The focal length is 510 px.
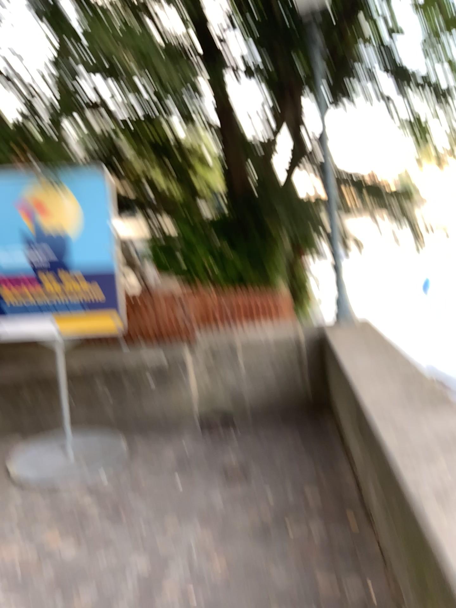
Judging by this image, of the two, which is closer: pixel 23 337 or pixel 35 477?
pixel 35 477

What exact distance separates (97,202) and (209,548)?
101 inches

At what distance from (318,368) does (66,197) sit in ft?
8.27

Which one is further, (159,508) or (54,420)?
(54,420)

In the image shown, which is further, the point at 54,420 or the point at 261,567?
the point at 54,420

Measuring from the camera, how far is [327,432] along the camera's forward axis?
157 inches

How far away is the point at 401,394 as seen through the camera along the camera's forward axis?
2453 millimetres

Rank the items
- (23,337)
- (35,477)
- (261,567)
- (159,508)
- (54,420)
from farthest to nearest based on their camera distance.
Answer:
1. (54,420)
2. (23,337)
3. (35,477)
4. (159,508)
5. (261,567)

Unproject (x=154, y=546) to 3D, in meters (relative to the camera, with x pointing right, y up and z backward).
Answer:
(-0.40, -1.32, -2.75)

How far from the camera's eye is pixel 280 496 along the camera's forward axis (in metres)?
3.08

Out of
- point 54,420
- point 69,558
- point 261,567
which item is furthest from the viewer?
point 54,420

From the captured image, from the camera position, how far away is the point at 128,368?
4602mm

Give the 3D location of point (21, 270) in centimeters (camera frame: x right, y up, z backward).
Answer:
(-163, 25, -400)

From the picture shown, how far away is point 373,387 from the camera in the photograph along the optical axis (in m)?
2.58

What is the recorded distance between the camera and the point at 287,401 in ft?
15.0

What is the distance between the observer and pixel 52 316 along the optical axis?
4.06 meters

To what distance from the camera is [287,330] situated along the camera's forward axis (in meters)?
4.53

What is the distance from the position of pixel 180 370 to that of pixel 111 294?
1.00 metres

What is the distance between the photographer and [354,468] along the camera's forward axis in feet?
9.90

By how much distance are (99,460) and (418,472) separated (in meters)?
2.83

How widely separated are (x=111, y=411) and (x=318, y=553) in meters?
2.66

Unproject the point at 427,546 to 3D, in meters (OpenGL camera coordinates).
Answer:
(0.56, -0.69, -1.43)

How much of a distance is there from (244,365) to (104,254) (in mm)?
1569
